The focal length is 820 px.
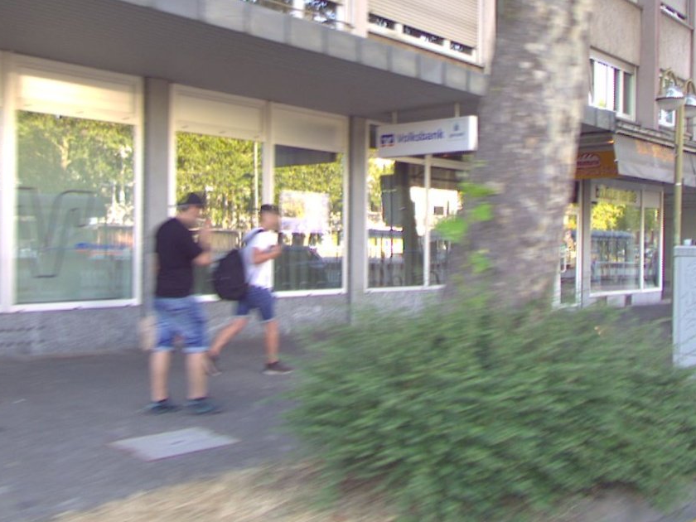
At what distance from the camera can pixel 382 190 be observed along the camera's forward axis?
540 inches

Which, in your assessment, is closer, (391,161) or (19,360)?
(19,360)

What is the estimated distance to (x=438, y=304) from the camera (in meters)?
4.82

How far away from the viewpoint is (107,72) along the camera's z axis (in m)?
9.11

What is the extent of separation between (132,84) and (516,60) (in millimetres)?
5625

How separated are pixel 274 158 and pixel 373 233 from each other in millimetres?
2490

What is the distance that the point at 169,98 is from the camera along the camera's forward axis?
9.76 meters

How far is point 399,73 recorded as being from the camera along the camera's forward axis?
9647 millimetres

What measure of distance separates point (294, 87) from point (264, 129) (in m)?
0.91

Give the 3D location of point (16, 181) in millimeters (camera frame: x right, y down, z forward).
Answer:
(-3566, -822, 8653)

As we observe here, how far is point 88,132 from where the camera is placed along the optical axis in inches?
368

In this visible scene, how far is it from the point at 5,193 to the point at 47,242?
0.88 metres

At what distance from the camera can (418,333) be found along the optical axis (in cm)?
437

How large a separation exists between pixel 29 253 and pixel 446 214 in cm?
534

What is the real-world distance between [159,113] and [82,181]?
1.20 m

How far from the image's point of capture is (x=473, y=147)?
460cm

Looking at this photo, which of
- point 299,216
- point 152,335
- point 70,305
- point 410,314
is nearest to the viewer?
point 410,314

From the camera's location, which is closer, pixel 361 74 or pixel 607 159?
pixel 361 74

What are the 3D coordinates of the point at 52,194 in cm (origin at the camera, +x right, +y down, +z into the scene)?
(-330, -72, 900)

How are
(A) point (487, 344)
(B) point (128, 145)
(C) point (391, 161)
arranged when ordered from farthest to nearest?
(C) point (391, 161)
(B) point (128, 145)
(A) point (487, 344)

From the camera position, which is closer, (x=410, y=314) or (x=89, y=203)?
(x=410, y=314)

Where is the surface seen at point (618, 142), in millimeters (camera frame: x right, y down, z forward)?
(4562, -1946, 14130)

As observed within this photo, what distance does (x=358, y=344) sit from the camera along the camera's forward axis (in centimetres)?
433
